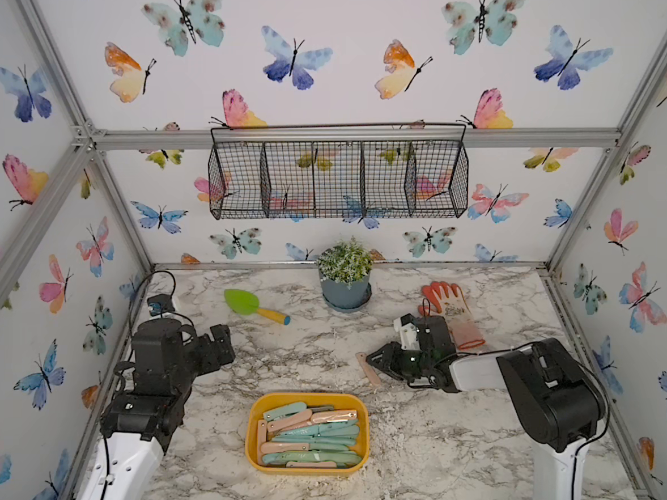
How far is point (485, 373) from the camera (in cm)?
68.1
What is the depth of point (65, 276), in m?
0.923
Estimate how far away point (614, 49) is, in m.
0.838
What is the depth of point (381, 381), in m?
0.991
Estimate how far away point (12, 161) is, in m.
0.774
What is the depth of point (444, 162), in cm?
97.2
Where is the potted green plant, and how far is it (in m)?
(345, 267), 1.010 m
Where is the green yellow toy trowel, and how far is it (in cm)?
(244, 301), 116.1 cm
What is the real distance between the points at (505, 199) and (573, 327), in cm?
39.0
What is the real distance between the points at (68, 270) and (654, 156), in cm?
127.8
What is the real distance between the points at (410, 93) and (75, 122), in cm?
71.2
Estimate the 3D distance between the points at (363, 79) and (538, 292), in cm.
72.5
